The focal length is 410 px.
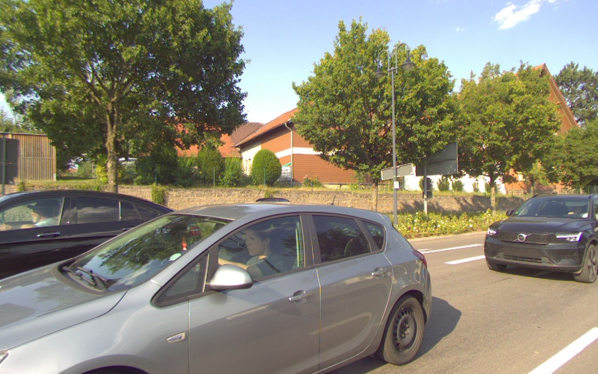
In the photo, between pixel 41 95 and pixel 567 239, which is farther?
pixel 41 95

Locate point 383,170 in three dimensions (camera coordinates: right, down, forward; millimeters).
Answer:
(3317, -599, 16151)

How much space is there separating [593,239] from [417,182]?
93.0 feet

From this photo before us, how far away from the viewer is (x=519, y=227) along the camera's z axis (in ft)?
25.4

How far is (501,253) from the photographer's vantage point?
806 cm

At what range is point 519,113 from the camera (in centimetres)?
2161

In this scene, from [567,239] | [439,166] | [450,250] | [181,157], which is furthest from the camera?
[181,157]

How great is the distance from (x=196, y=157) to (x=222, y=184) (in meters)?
2.27

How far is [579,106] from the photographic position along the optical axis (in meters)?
44.4

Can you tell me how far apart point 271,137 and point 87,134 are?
24.5 metres

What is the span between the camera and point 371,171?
1807 centimetres

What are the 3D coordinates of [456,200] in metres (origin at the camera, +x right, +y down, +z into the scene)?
(12.36, 1.00, 32.25)

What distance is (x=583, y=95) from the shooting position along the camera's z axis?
44177mm

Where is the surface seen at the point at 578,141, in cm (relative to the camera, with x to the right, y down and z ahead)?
(1904, -298, 2820)

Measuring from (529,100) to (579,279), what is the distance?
643 inches

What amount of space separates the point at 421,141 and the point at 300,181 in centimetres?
1484

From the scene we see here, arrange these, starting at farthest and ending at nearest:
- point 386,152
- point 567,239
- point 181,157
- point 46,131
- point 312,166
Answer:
point 312,166, point 181,157, point 386,152, point 46,131, point 567,239

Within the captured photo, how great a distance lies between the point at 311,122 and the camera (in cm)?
1734

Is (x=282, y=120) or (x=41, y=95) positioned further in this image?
(x=282, y=120)

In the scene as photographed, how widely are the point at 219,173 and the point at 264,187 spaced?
3.12 m

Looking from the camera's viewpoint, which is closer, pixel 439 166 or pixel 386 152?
pixel 439 166

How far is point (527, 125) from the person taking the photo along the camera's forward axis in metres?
22.3

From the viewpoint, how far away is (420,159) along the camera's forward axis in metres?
17.7
